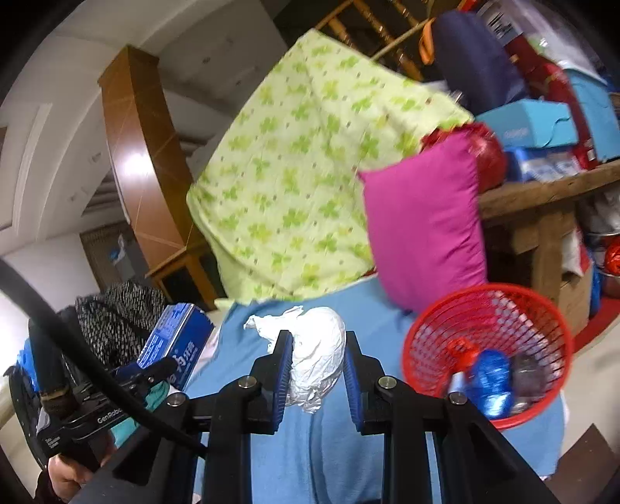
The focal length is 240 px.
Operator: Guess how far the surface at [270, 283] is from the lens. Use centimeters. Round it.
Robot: Its depth is about 118 centimeters.
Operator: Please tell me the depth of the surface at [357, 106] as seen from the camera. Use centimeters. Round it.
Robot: It's about 71 centimeters away.
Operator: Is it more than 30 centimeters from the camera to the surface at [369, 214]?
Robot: Yes.
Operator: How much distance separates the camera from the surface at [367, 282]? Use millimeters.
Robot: Approximately 908 millimeters.
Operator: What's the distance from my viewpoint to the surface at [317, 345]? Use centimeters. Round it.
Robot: Roughly 12 centimeters from the viewpoint.
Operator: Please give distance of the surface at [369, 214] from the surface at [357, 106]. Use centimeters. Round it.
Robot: Roughly 49 centimeters.
